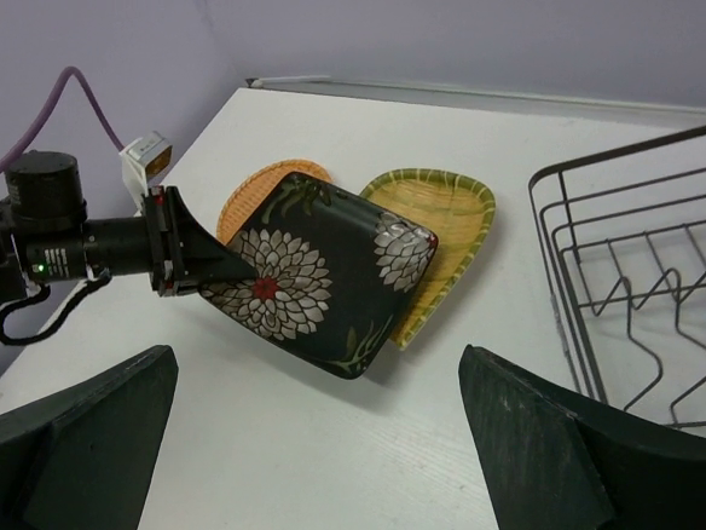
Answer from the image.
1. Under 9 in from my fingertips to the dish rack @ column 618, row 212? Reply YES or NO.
NO
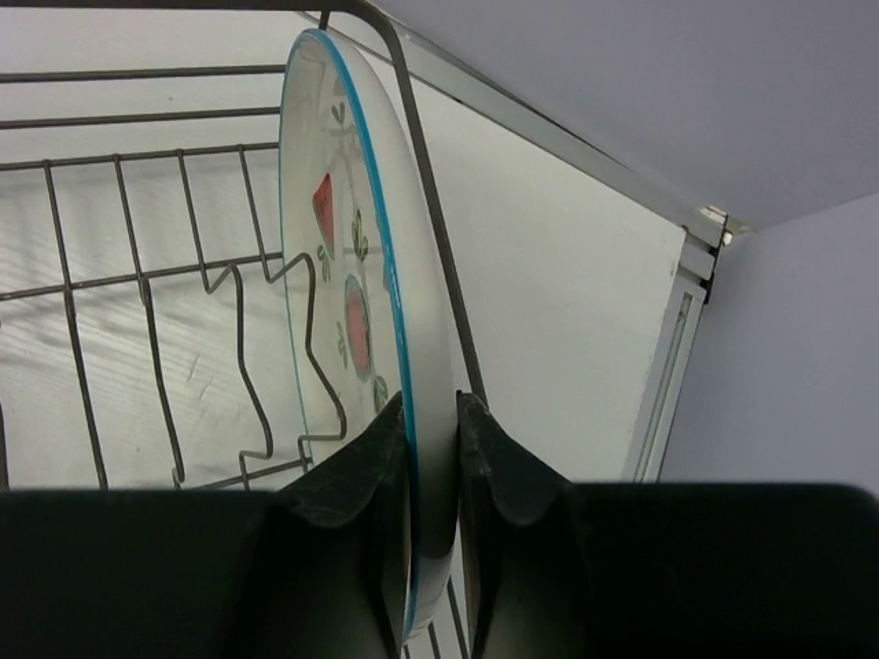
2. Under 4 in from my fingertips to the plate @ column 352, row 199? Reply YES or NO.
YES
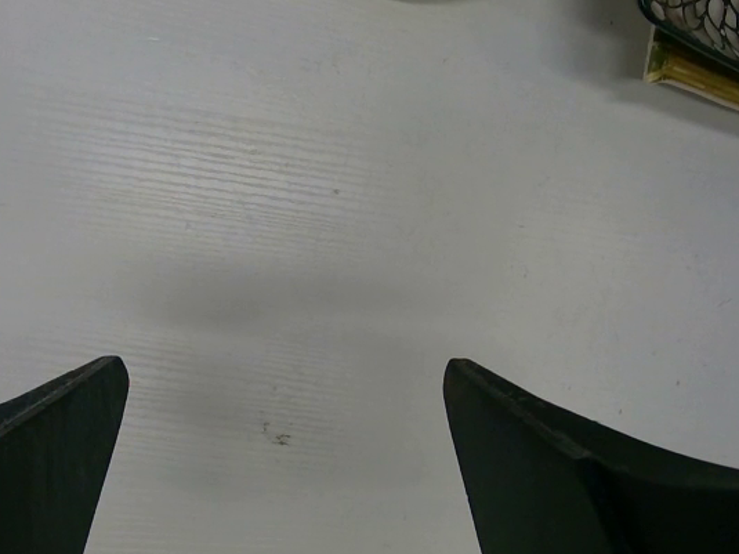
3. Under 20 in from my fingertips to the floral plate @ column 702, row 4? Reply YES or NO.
YES
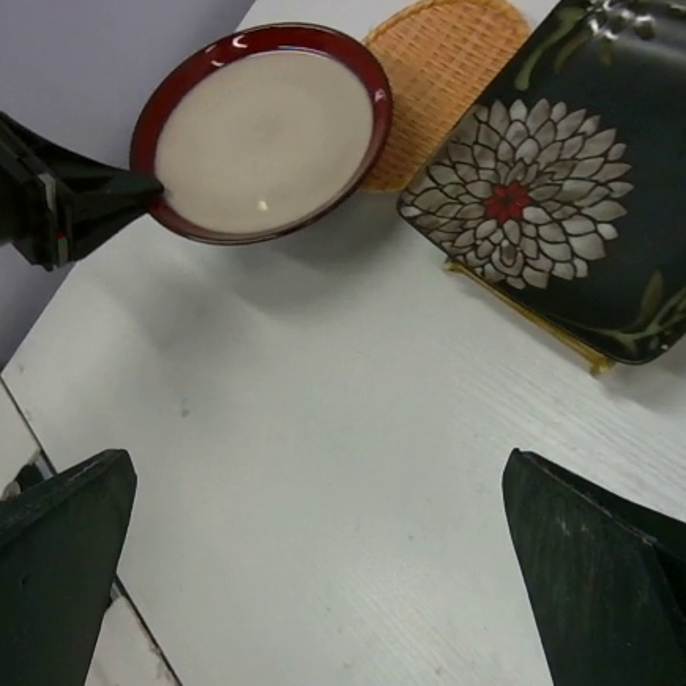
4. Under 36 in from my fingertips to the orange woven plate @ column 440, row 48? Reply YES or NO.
YES
